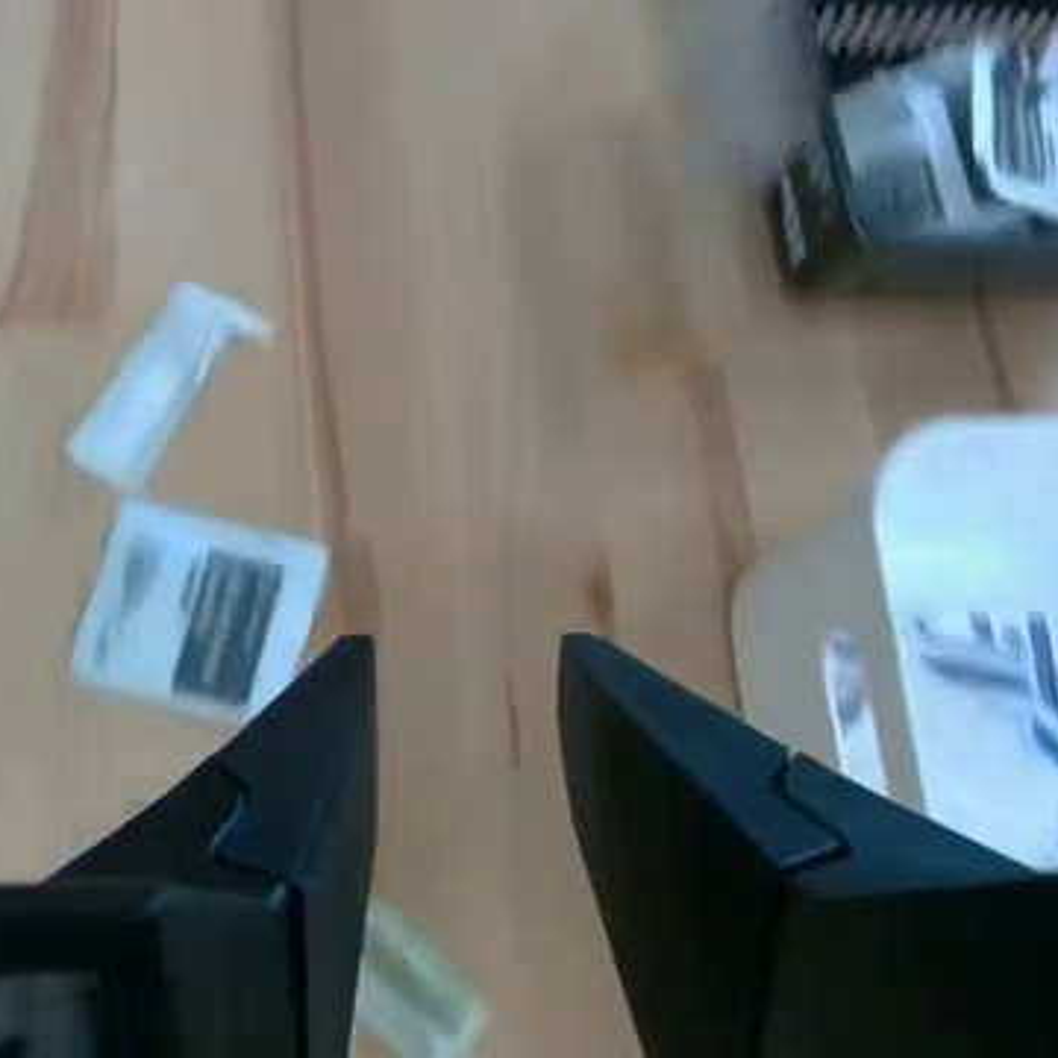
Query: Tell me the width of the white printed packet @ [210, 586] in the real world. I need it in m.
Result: 0.055
